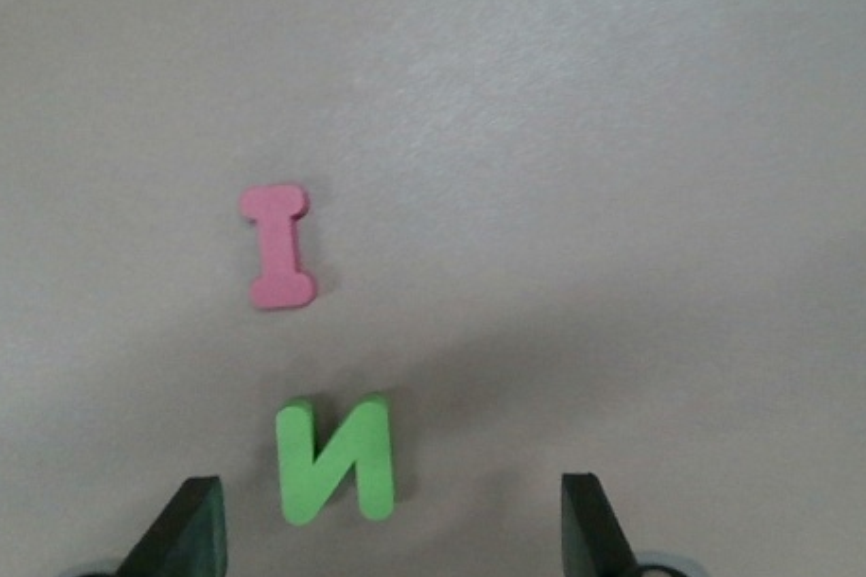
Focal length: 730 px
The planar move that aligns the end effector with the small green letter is 0.4 inches left and 0.0 inches up.
